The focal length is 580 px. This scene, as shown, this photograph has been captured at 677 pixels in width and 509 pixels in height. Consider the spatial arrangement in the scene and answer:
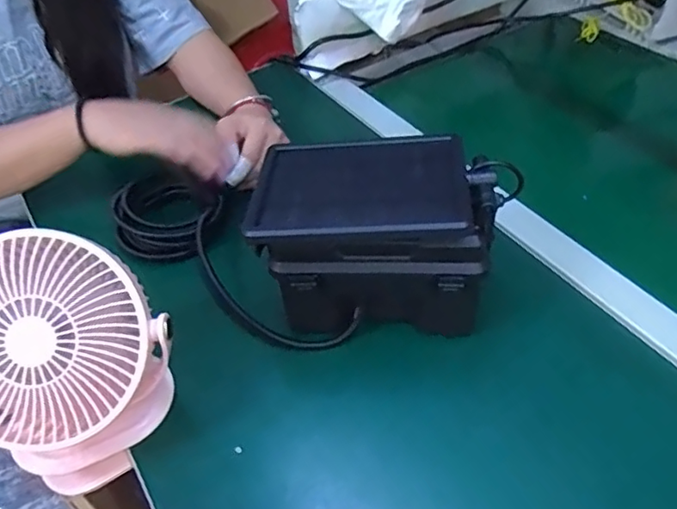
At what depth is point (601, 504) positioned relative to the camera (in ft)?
1.315

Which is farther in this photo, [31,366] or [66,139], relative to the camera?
[66,139]

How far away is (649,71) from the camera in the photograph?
0.833m

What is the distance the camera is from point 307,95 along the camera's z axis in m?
0.809

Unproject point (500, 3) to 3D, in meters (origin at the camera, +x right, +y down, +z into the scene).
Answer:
(0.271, -0.419, 0.961)

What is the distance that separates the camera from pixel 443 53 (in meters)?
0.897

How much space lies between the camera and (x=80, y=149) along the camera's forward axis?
0.606 meters

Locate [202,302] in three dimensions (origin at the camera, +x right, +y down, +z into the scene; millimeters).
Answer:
(-130, 46, 555)

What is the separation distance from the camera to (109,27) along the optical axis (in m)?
0.788

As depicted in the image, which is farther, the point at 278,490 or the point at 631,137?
the point at 631,137

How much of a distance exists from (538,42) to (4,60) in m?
0.808

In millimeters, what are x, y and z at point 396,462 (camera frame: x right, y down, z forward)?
(44, 158, 438)

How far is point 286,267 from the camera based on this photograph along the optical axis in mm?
453

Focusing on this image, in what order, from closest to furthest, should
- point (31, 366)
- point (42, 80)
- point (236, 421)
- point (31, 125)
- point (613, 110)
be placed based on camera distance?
point (31, 366) < point (236, 421) < point (31, 125) < point (42, 80) < point (613, 110)

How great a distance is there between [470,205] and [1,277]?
0.356m

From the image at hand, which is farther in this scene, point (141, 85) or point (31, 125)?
point (141, 85)

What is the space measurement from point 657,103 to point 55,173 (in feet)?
2.706

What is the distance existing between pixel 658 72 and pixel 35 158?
2.707 feet

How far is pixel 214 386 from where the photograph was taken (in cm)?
49.1

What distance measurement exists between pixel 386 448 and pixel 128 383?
0.647 feet

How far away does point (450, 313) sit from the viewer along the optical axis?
46.3 cm

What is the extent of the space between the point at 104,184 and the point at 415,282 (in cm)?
37.3

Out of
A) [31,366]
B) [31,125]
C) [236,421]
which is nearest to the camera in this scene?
[31,366]
